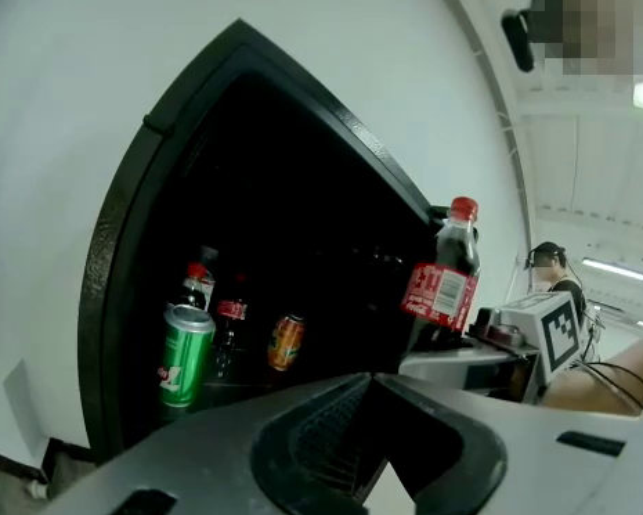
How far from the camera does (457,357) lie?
12.2 cm

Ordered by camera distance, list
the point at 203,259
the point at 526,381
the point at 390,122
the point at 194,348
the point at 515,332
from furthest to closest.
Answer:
the point at 390,122 → the point at 203,259 → the point at 194,348 → the point at 515,332 → the point at 526,381

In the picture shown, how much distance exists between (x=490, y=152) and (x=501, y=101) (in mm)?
520

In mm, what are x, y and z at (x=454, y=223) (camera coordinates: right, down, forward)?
(126, -36, 175)

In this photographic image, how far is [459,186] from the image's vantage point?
0.98 metres

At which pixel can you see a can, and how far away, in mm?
[187, 355], 204 mm

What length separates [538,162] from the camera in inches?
53.56

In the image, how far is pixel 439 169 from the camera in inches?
33.94

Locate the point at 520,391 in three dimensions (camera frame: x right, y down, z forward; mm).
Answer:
(161, 111, 103)

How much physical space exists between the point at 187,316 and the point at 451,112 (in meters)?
1.32

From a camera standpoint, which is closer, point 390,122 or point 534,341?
point 534,341

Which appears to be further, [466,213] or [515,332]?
[466,213]

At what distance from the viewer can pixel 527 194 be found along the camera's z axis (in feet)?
5.45

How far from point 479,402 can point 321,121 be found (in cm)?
21.8

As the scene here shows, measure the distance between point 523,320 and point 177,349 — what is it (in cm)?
34.4

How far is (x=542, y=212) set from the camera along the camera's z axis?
179.9 cm

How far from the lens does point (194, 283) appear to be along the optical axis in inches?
11.21

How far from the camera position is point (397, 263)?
0.30 metres
